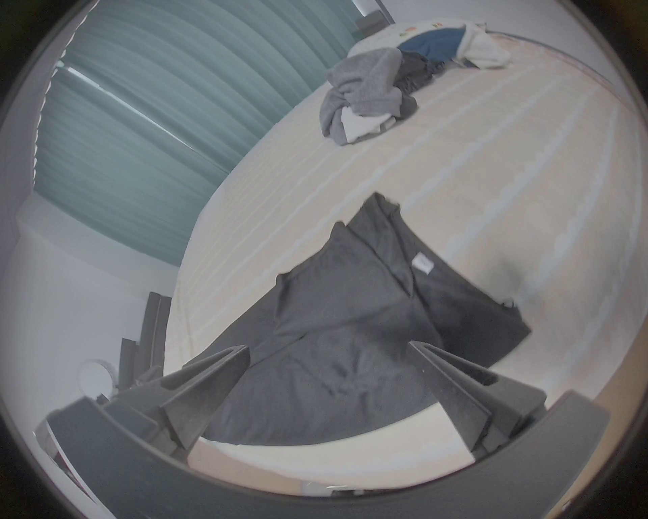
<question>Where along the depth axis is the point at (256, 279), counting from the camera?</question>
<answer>Approximately 321 millimeters.</answer>
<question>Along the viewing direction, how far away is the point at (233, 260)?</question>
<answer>Approximately 423 millimeters.</answer>
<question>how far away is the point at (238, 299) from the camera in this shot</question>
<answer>Approximately 338 millimeters.</answer>
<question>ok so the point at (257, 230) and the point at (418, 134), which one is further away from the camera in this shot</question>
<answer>The point at (257, 230).</answer>
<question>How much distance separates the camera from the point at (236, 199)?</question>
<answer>Approximately 650 millimeters.</answer>
